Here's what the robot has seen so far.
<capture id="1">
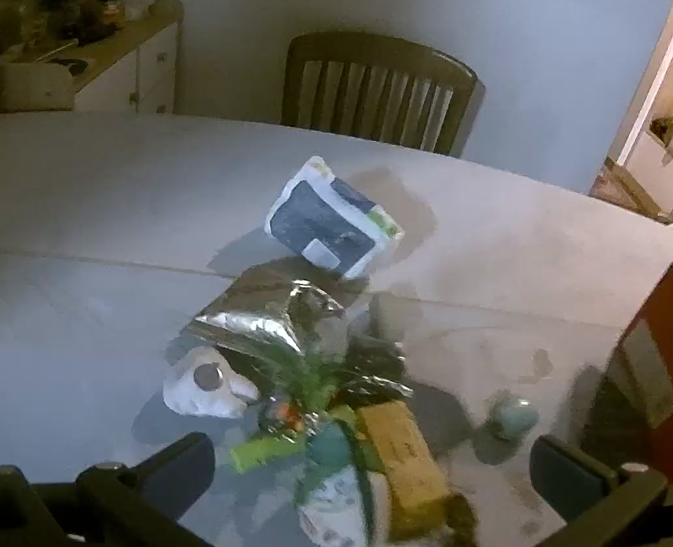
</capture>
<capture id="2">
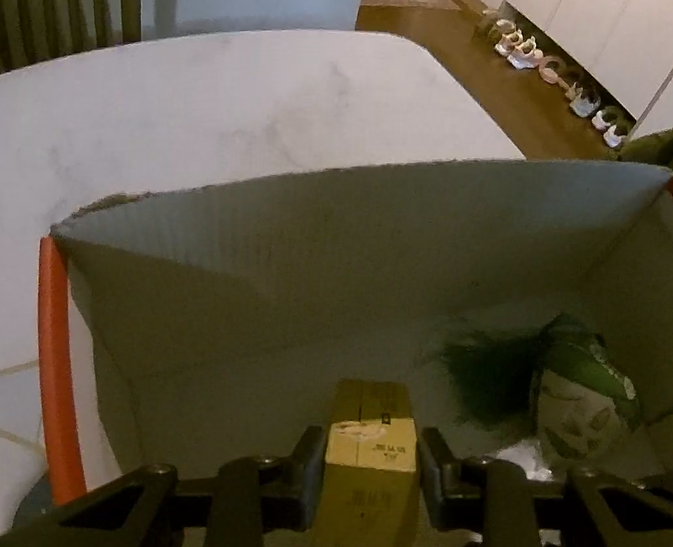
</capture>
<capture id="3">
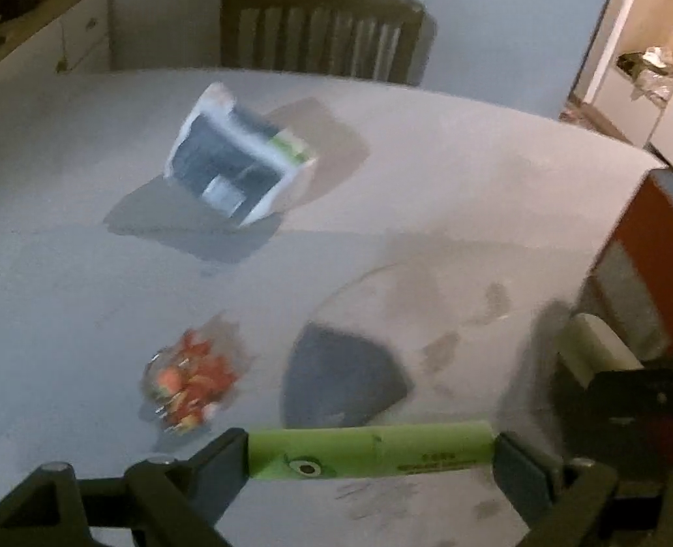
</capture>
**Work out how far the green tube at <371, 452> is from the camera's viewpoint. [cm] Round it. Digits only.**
14

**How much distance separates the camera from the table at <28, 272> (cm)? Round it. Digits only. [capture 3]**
30

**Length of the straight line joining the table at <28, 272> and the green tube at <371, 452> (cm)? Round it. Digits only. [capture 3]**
28

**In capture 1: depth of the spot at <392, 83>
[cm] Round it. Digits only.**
115

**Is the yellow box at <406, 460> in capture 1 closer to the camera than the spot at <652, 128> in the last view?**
Yes.

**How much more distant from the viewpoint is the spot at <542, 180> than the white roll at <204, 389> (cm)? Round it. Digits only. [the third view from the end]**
112

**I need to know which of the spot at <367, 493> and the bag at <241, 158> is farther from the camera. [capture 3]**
bag at <241, 158>

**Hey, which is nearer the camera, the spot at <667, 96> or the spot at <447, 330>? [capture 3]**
spot at <447, 330>

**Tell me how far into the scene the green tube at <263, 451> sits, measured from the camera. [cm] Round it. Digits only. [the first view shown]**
27

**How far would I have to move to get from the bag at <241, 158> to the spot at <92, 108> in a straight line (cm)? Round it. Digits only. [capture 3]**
26

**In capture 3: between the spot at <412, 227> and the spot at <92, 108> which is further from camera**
spot at <92, 108>

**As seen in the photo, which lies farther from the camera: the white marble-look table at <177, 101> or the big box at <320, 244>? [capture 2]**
white marble-look table

